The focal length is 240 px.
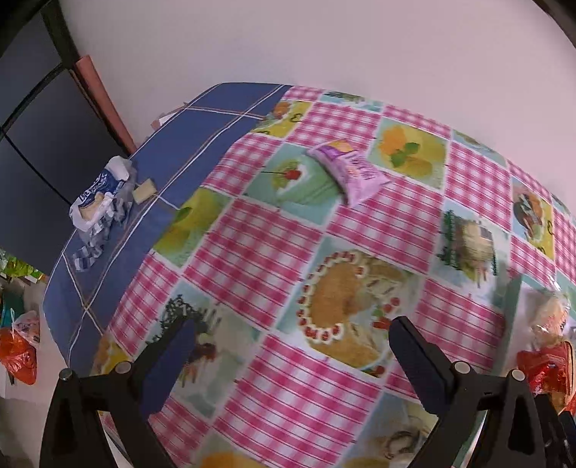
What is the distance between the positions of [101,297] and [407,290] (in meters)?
0.40

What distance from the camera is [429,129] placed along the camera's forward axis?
12.18 inches

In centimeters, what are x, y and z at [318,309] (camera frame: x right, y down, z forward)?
(2.9, 7.3, 21.6)

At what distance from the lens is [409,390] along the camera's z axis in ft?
0.53

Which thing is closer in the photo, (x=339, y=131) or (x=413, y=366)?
(x=413, y=366)

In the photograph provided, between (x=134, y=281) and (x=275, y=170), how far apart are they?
24.4 cm

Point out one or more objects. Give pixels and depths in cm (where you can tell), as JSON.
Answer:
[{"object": "wall", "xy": [329, 46]}, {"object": "crumpled blue-and-white wrapper", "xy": [99, 196], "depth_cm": 31.5}]

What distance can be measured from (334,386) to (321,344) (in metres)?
0.04

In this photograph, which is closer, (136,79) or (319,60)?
(319,60)

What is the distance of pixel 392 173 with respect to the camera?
286mm

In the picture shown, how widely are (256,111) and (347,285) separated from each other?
1.182 feet

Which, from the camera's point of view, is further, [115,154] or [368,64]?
[115,154]

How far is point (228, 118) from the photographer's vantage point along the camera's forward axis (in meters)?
0.41

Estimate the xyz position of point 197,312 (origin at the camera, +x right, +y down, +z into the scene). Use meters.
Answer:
(-0.098, 0.083, 0.229)

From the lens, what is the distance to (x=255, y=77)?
0.47m

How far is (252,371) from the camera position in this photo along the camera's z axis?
19.3 cm

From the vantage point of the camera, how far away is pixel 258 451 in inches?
5.87

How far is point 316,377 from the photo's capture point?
18.4 cm
